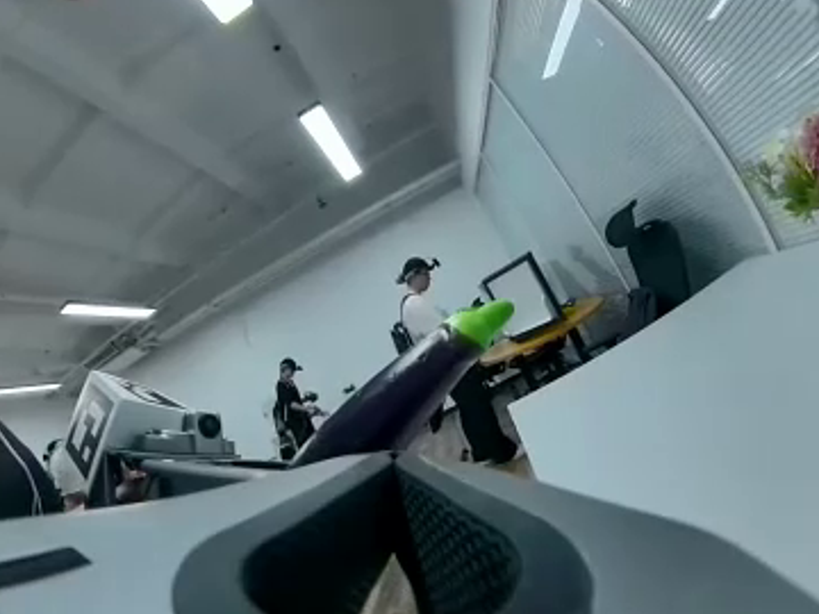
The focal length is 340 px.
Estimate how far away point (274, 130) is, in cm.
342.2
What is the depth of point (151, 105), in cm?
241.6
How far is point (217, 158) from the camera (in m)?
3.361
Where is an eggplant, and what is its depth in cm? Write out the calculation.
Location: (396, 374)
Endpoints: (385, 366), (432, 413)
Apparent span = √((432 - 385)² + (413 - 366)²) = 66 px
True span ≈ 3.0 cm
Depth = focal length × true span / apparent span = 340 × 3.0 / 66 = 15.5 cm
